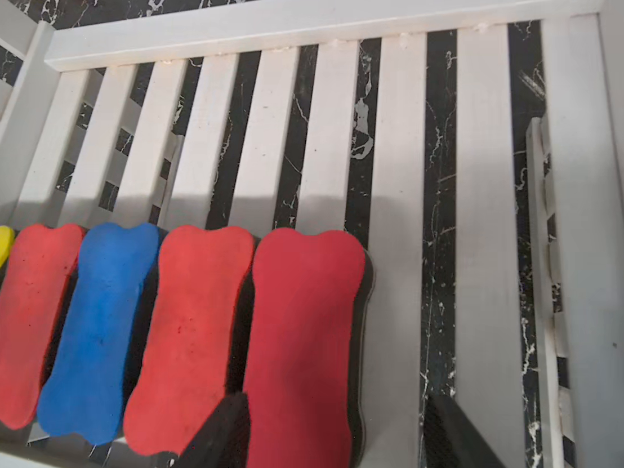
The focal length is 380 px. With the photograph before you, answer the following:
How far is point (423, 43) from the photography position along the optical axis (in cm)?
15.3

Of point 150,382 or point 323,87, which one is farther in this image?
point 323,87

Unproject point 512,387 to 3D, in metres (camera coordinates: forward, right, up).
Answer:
(0.114, 0.061, -0.043)

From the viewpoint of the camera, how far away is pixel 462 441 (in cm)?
7.8

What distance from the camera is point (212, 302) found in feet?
0.438

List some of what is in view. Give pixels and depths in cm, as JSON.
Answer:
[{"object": "end red eraser", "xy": [303, 352], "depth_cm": 11.9}]

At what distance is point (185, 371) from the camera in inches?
5.14

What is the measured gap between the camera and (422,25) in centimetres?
15.2

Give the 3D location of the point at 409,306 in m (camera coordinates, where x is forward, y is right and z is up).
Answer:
(0.131, 0.034, -0.023)

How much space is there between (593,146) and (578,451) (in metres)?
0.089

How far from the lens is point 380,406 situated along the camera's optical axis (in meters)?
0.127

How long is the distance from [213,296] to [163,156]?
8.4cm

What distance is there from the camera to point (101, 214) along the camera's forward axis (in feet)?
0.630

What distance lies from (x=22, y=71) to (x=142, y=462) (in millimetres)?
196

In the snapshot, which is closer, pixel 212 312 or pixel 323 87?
pixel 212 312

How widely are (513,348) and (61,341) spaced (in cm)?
15.6

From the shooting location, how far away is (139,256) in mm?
147

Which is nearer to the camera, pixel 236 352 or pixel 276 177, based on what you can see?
pixel 236 352
